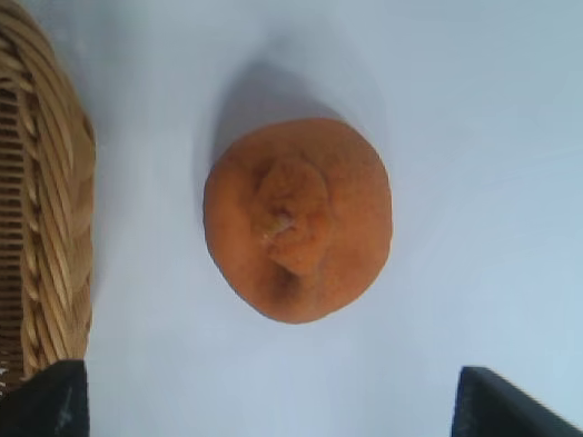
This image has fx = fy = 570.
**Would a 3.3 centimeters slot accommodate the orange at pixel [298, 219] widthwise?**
no

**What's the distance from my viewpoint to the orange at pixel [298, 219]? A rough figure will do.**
19 centimeters

